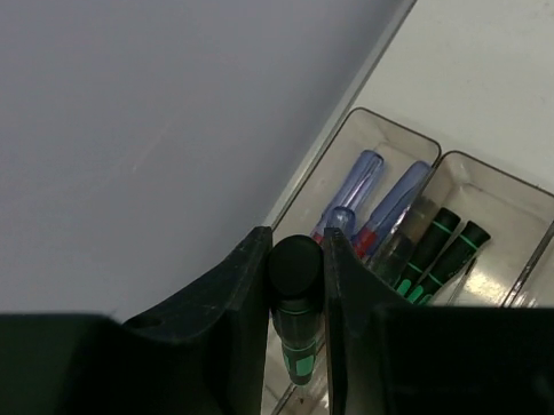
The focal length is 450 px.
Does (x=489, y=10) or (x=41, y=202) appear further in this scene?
(x=489, y=10)

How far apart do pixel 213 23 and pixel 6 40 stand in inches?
5.08

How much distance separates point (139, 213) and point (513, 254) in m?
0.272

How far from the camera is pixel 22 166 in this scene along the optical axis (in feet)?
0.907

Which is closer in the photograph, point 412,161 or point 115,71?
point 115,71

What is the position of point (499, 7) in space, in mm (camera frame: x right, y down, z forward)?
(186, -167, 350)

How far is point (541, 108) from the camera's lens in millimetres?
311

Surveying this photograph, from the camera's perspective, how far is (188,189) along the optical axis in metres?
0.370

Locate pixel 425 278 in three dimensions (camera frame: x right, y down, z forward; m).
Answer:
(0.105, 0.050, 0.311)

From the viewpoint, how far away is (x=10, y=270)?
303 millimetres

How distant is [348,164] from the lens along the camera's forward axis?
373 millimetres

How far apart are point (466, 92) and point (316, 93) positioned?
13.7cm

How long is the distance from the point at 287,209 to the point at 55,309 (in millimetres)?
192

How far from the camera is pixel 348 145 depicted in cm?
37.7

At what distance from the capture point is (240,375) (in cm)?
7.9

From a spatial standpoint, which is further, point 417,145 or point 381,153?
point 381,153

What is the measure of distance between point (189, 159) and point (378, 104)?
0.167 m

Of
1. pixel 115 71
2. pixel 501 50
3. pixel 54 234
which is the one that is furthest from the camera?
pixel 501 50

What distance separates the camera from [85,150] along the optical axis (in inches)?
11.73

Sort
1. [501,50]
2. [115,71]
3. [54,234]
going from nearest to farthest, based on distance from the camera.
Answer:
[115,71] < [54,234] < [501,50]

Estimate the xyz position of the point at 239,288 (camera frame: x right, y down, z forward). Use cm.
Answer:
(-0.7, 1.6, 9.3)

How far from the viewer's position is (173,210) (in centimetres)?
37.1

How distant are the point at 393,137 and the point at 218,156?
0.143 m
